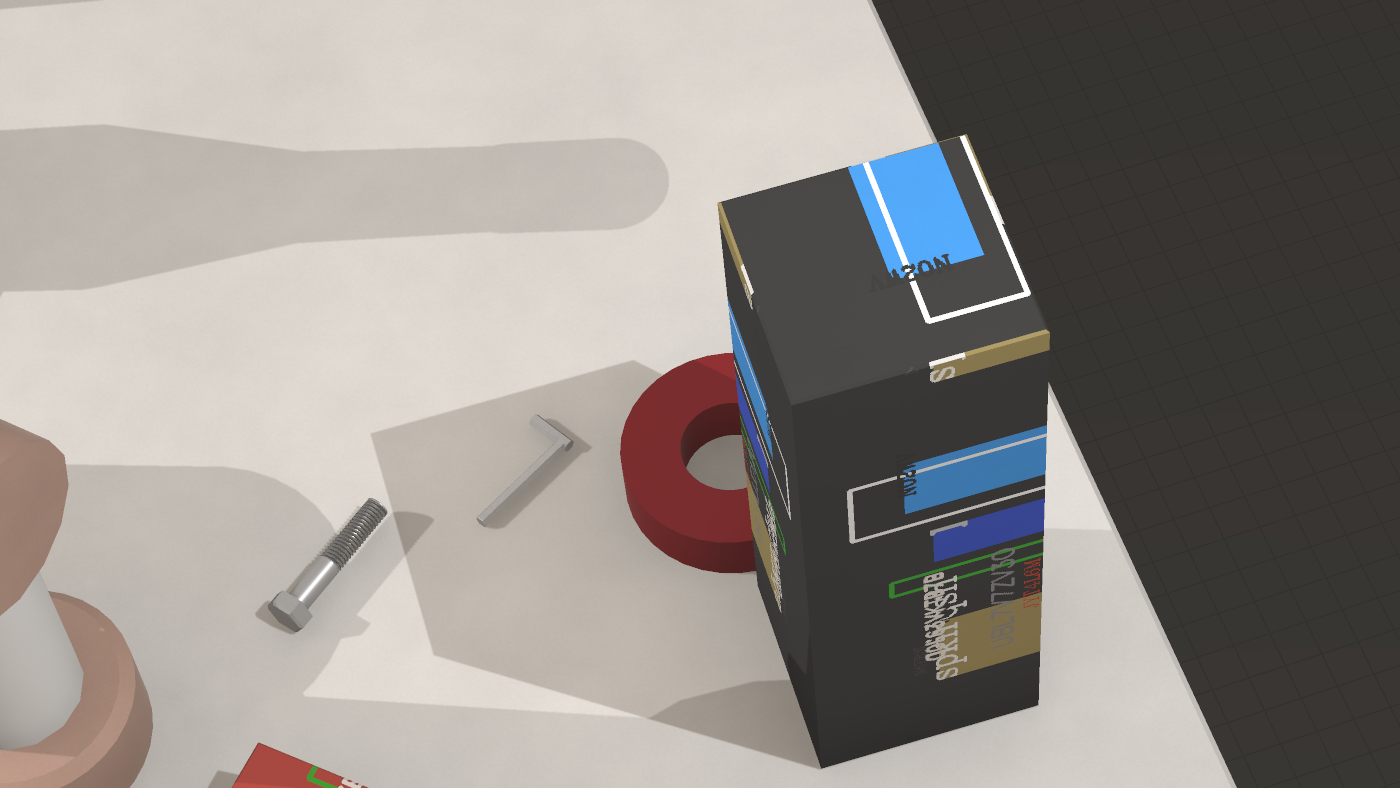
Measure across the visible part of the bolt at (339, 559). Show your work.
True size ≈ 5.1 cm
Edge pixels: (279, 622), (386, 510)
Size in the image = √((386 - 279)² + (622 - 510)²) = 155 px
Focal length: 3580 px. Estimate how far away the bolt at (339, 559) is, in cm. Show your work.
Depth = focal length · true size / size in the image = 3580 · 5.1 / 155 = 117.8 cm
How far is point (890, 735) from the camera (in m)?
1.070
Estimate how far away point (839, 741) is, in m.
1.064
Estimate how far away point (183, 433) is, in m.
1.156
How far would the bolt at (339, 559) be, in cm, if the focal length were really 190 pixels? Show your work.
Depth = focal length · true size / size in the image = 190 · 5.1 / 155 = 6.3 cm
